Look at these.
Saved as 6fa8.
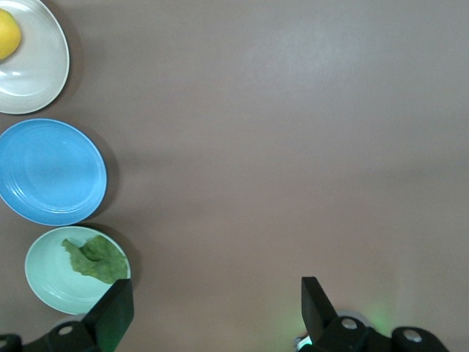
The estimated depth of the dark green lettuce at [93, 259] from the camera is 22.9 in.
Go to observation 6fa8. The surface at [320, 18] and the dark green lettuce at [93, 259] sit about 24.6 in from each other.
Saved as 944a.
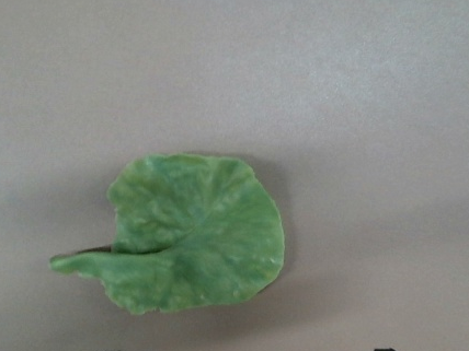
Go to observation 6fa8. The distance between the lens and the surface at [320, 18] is 19.4 in.
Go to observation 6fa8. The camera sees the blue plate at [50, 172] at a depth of 20.9 in.
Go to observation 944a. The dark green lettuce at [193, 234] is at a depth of 10.9 in.
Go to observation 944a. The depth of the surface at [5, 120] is 10.8 in.
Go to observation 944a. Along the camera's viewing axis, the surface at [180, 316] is 11.2 in out.
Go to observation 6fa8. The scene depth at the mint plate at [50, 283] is 22.9 in.
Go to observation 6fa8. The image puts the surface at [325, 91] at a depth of 20.6 in.
